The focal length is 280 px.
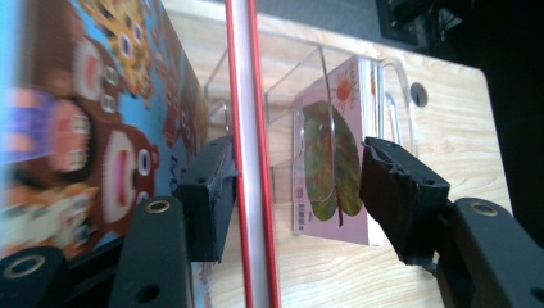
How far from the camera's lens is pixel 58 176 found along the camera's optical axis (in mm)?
71

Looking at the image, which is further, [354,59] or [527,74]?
[527,74]

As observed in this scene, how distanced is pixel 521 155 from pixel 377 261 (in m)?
1.16

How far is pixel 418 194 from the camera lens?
7.2cm

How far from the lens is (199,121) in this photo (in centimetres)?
27.7

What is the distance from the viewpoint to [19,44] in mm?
63

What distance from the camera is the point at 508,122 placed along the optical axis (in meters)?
1.21

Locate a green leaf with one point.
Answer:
[334,167]

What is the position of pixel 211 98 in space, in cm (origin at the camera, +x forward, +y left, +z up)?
(33.8, 7.4, 6.8)

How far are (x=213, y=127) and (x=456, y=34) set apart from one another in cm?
172.0

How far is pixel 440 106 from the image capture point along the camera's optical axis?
1.792ft

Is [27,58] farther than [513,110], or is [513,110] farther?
[513,110]

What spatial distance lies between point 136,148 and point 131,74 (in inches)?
1.23

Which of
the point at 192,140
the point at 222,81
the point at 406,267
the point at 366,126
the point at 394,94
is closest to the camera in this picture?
the point at 192,140

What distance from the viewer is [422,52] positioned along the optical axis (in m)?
1.70

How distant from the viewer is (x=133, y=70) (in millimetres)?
117

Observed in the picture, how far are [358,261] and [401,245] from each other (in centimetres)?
34.4

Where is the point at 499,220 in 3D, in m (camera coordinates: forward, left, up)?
(0.064, -0.053, -0.015)
